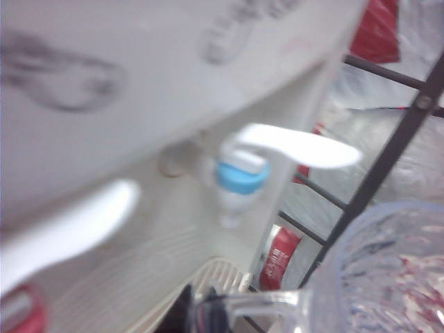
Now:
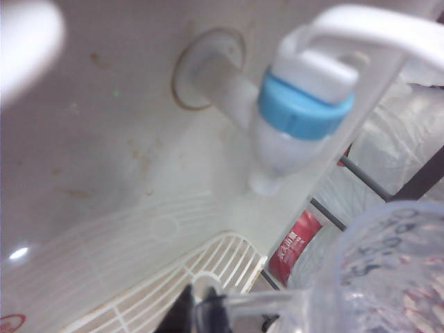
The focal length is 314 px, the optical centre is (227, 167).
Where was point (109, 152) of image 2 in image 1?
hidden
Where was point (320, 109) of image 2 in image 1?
[249, 178]
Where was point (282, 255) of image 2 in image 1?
[270, 272]
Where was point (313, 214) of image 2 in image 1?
[290, 229]
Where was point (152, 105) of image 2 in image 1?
[148, 180]
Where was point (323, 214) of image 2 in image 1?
[298, 228]
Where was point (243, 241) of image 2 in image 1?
[227, 263]
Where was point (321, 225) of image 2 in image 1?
[299, 239]
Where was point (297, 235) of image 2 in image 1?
[280, 251]
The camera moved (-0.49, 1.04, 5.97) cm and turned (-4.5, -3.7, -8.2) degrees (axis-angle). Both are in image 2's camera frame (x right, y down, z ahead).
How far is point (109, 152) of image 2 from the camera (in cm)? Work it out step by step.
Match in image 1: hidden, so can't triangulate
Depth ~ 11.4 cm
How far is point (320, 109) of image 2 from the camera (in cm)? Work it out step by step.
Match in image 1: (249, 178)
Lens distortion: small
Corrected for the turn = (249, 178) rotated by (4.5, 3.7, 8.2) degrees = (269, 158)
Parallax in x = 269 - 320 = -51 px
Pixels from centre = 269 - 227 = 42 px
Depth = (focal length * move right - pixels from centre * move ahead) / parallax = (314 * (-0.49) - 42 * 5.97) / (-51) = (-153.86 - 250.74) / (-51) = -404.6 / (-51) = 7.9 cm
